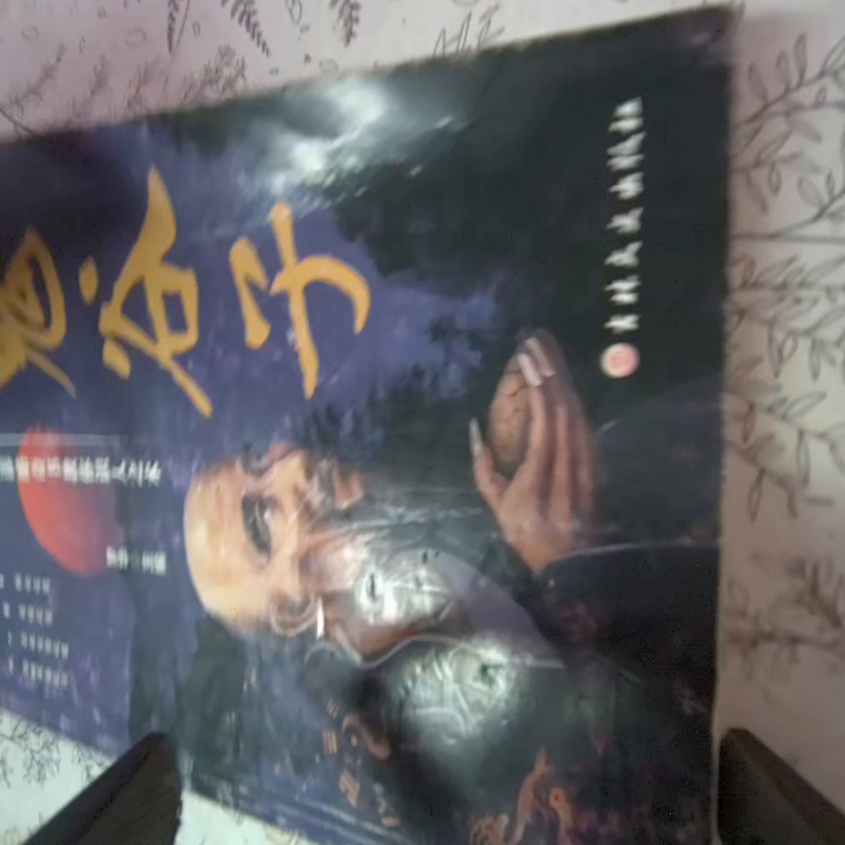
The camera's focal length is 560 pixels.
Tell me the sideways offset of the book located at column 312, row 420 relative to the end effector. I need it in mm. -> About 26 mm to the left, I think.
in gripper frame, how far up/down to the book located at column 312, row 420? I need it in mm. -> Move 40 mm up.
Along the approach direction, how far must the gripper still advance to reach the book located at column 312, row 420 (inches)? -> 1.8 in more.
